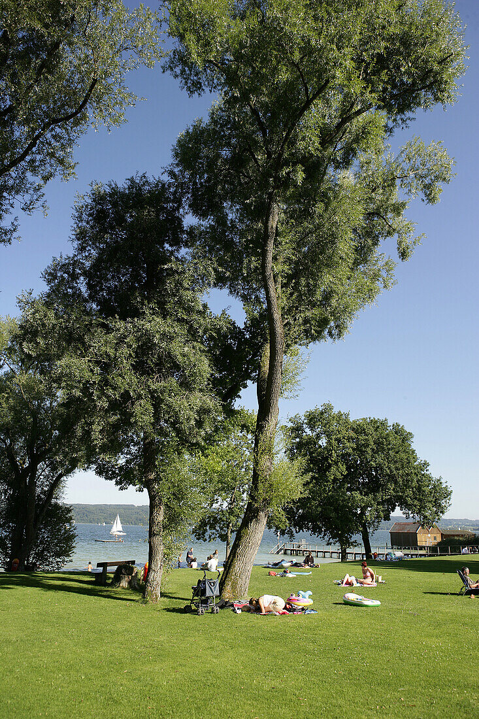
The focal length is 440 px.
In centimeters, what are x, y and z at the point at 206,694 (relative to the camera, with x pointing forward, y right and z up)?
(705, -53, -530)

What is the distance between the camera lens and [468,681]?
713 cm

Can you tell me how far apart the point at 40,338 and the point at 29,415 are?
39.0 feet

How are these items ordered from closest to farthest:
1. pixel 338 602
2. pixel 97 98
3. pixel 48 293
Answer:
1. pixel 97 98
2. pixel 338 602
3. pixel 48 293

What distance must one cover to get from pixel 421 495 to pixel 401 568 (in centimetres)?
1888

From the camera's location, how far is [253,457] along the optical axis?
1706 centimetres

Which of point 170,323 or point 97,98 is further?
point 170,323

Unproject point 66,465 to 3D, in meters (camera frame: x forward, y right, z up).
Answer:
(28.27, -10.96, -6.70)

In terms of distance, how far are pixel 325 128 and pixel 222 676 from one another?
17541 millimetres

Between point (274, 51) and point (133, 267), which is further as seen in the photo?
point (133, 267)

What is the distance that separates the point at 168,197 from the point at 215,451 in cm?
1125

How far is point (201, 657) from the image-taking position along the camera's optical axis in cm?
894

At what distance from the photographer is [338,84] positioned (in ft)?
47.6

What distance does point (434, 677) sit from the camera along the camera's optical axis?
7.37 meters

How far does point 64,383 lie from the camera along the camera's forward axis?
1518cm

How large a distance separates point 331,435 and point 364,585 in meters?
27.0

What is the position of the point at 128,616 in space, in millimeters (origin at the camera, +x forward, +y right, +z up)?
(13406, -3347, -7747)

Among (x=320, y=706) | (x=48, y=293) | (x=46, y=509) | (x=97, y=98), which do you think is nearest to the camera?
(x=320, y=706)

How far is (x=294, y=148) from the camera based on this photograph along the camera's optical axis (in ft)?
54.5

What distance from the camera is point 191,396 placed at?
54.3 ft

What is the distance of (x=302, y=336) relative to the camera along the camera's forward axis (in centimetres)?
2105

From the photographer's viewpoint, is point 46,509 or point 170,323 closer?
point 170,323

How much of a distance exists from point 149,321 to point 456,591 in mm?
15885
